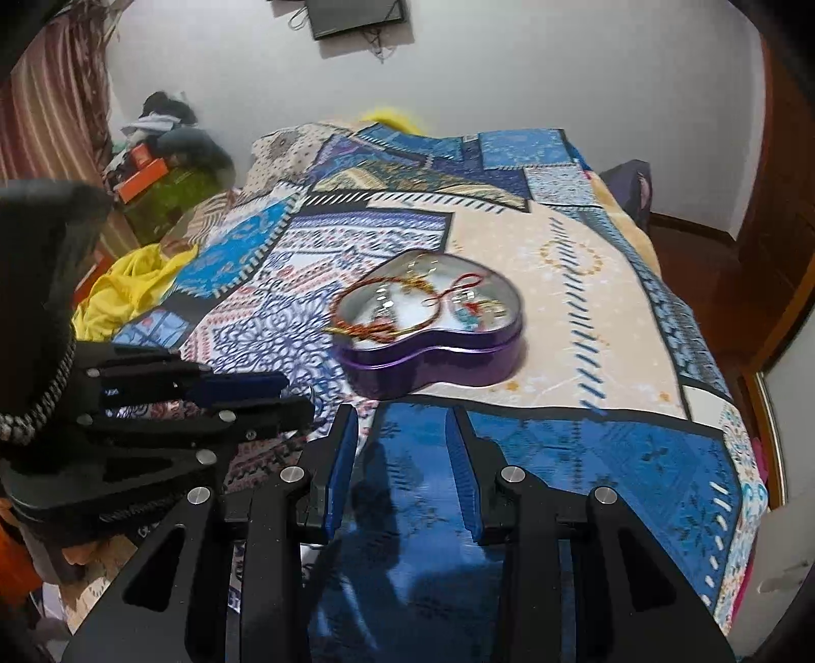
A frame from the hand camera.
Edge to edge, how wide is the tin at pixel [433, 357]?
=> About 9.4 centimetres
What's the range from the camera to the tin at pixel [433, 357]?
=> About 14.7 centimetres
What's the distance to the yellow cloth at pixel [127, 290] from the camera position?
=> About 47.4 centimetres
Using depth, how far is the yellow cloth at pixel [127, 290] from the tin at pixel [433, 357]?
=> About 67.3 centimetres
